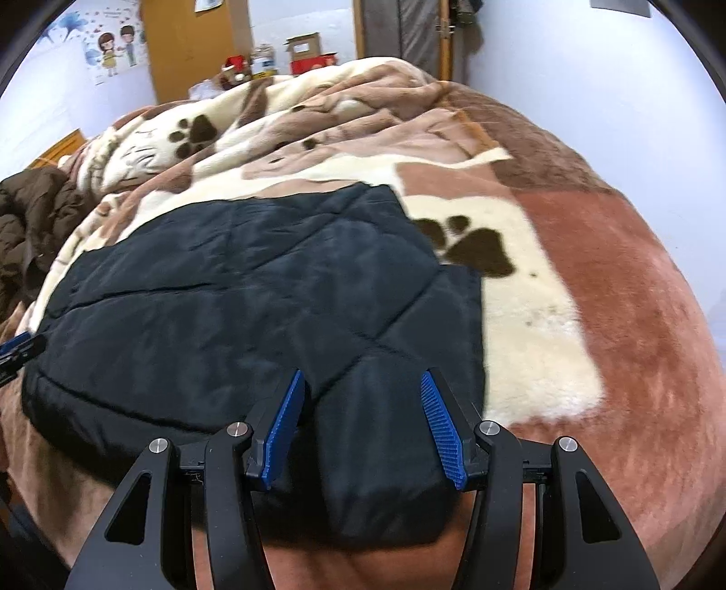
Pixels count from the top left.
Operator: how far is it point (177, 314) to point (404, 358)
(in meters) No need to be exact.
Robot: 0.13
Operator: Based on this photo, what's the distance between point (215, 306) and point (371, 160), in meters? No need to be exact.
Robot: 0.38
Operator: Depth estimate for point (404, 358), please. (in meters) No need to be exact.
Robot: 0.13
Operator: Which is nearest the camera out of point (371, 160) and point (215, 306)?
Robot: point (215, 306)
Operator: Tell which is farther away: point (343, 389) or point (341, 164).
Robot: point (341, 164)
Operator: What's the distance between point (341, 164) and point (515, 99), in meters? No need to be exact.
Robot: 1.75
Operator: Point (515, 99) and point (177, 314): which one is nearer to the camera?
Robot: point (177, 314)
